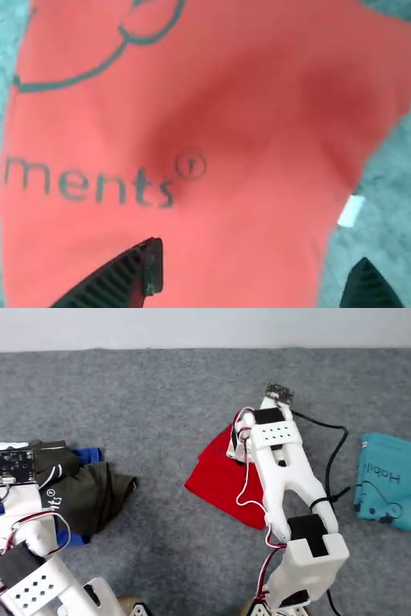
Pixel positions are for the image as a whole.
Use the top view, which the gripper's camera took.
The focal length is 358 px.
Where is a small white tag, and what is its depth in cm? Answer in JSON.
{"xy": [350, 211], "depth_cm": 16.3}
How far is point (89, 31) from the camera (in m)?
0.147
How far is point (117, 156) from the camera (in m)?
0.161
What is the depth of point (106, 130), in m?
0.158
